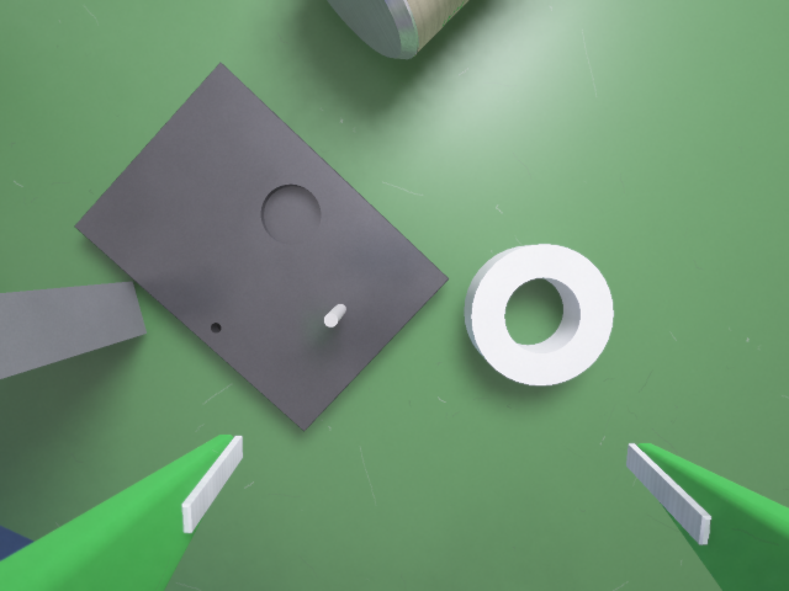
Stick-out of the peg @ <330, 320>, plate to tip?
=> 0.035 meters.
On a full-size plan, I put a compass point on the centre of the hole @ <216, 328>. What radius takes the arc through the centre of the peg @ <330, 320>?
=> 0.054 meters.
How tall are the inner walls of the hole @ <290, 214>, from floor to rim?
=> 0.005 meters.
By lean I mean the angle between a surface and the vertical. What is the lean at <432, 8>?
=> 22 degrees.
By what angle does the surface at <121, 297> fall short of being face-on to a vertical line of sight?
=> 90 degrees.
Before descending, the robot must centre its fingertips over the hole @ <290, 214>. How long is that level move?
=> 0.089 meters.
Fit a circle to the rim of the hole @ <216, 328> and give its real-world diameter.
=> 0.005 meters.
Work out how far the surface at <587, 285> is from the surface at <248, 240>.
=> 0.143 meters.
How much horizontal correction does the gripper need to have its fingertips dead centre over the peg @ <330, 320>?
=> 0.045 meters.
